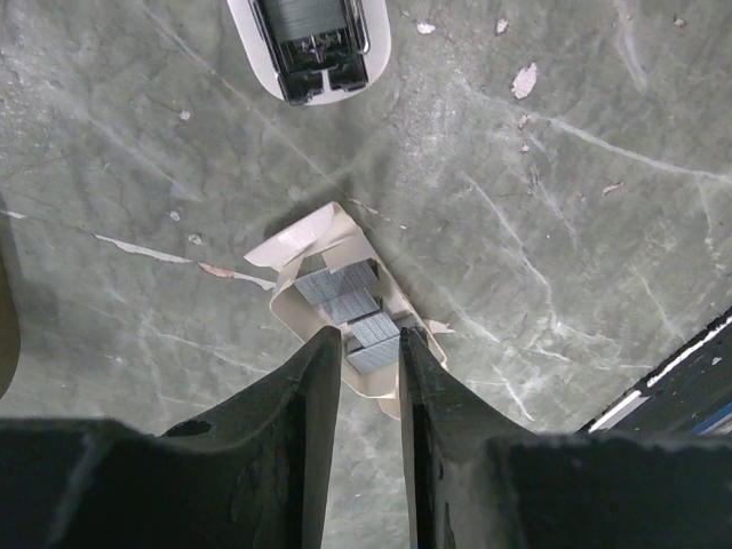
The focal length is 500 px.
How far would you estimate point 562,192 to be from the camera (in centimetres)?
14.3

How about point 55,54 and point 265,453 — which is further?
point 55,54

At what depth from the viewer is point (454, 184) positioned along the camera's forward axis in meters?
0.137

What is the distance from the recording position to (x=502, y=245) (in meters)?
0.154

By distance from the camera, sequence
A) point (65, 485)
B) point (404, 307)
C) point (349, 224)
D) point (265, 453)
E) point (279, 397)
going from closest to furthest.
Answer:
1. point (65, 485)
2. point (265, 453)
3. point (279, 397)
4. point (349, 224)
5. point (404, 307)

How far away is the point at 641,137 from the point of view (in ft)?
0.437

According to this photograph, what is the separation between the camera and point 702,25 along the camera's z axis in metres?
0.115

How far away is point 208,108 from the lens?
0.382ft

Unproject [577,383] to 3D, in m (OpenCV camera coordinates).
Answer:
(0.092, 0.048, 0.210)

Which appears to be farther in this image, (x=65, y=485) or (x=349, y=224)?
(x=349, y=224)

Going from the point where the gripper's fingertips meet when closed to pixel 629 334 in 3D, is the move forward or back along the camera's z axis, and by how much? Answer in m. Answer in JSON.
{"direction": "forward", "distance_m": 0.042}

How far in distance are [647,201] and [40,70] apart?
6.42 inches

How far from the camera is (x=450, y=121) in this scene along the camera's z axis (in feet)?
0.409

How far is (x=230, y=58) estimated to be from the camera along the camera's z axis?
0.360 ft

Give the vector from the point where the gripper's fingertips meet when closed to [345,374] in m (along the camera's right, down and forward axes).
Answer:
(-0.008, 0.016, 0.022)

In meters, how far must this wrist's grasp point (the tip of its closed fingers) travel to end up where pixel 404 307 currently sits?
0.018

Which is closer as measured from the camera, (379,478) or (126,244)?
(126,244)

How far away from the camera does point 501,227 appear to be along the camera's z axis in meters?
0.149

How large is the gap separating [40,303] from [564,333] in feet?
0.579

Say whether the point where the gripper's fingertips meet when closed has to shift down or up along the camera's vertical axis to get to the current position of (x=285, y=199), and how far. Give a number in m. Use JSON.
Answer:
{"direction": "up", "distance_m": 0.039}

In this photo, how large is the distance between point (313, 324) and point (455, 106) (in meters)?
0.078

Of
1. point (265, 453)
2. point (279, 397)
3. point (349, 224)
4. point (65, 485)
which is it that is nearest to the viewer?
point (65, 485)

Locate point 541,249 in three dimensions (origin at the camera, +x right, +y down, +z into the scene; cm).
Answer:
(5.7, -0.8, 15.7)

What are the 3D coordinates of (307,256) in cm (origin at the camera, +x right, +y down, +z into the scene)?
(-1.7, -0.5, 14.3)

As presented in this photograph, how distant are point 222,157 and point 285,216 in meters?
0.023

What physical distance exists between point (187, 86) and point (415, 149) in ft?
0.185

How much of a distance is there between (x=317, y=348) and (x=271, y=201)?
42 mm
